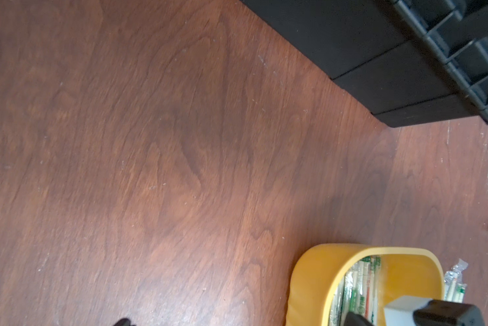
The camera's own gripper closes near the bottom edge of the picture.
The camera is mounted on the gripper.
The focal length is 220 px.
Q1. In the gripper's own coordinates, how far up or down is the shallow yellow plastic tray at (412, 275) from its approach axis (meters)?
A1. down 0.099 meters

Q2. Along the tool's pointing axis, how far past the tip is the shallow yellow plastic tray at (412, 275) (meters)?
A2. 0.121 meters

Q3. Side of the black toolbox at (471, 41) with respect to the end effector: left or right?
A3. right

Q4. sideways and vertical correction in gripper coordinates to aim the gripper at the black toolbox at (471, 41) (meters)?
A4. right 0.141 meters / up 0.106 meters

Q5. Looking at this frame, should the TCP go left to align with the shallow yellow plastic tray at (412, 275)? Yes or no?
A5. no

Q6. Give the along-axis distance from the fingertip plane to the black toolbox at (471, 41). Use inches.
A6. 3.9 inches

